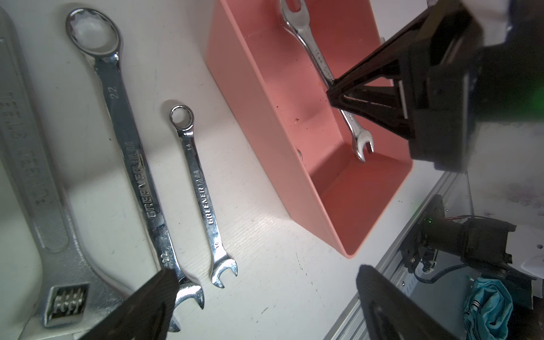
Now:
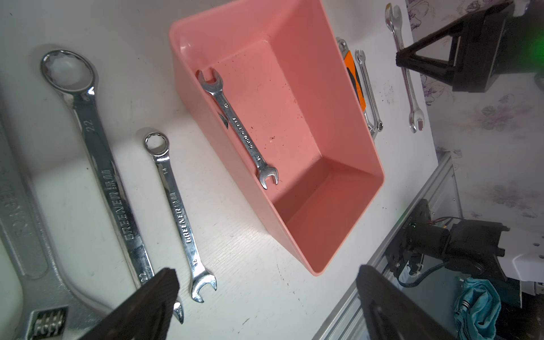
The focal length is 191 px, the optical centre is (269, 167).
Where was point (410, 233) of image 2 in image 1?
[425, 229]
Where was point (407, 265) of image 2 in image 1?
[421, 261]
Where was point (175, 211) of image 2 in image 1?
[198, 190]
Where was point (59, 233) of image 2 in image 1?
[80, 206]
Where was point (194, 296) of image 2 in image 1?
[214, 281]
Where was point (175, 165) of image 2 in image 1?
[198, 142]
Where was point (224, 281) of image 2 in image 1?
[244, 267]
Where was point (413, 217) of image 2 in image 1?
[428, 212]
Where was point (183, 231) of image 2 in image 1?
[205, 212]
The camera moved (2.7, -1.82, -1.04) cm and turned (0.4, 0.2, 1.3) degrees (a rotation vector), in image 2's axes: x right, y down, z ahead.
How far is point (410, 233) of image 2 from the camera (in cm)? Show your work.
In image 1: (425, 229)
Lens distortion: small
Without the rotation = (425, 229) rotated by (-0.4, -0.2, -1.3) degrees = (426, 227)
Disparity in x = 426 − 410 = 16 px
Pixels from centre = 426 − 269 = 157 px
Depth = (focal length × move right − pixels from centre × move ahead) / disparity = (191 × 2.7 − 157 × (-1.04)) / 16 = (515.7 − (-163.28)) / 16 = 678.98 / 16 = 42.4 cm
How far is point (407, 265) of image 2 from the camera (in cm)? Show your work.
In image 1: (421, 261)
Lens distortion: small, but non-square pixels can throw off triangulation
Estimated depth ≈ 43.6 cm
